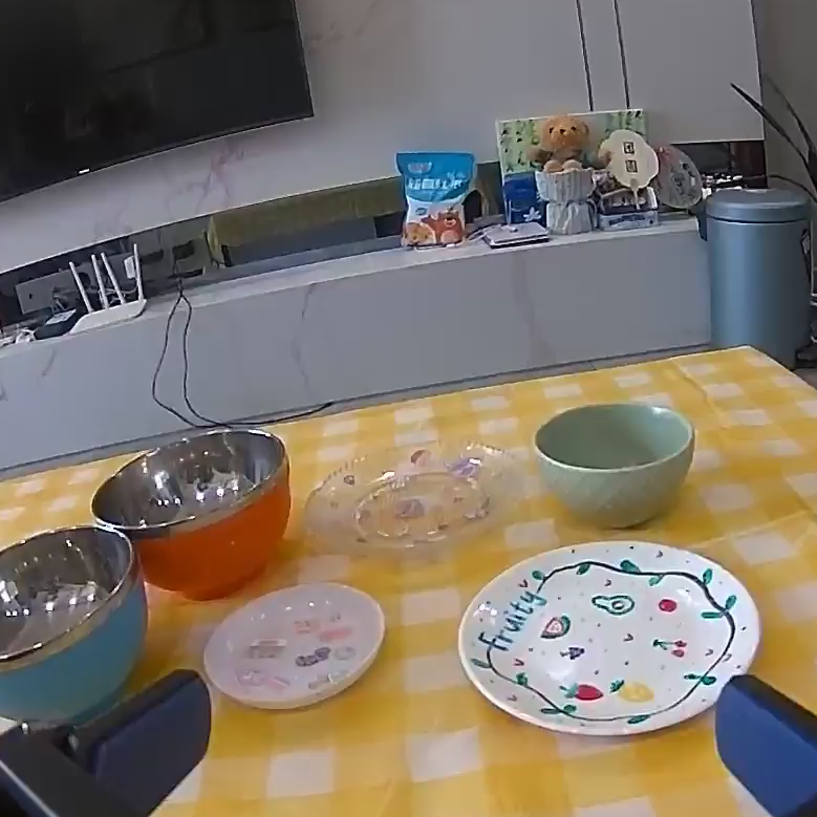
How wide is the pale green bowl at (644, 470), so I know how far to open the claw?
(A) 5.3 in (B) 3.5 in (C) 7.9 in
(B)

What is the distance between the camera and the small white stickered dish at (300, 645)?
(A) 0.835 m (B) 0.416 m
(B)

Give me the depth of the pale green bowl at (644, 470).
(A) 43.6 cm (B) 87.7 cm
(A)

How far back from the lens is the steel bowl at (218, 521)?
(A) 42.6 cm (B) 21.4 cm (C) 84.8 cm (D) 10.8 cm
(A)

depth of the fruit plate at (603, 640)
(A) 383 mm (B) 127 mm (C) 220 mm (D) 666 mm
(A)

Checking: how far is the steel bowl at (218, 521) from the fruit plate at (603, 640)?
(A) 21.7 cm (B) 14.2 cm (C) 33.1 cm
(A)

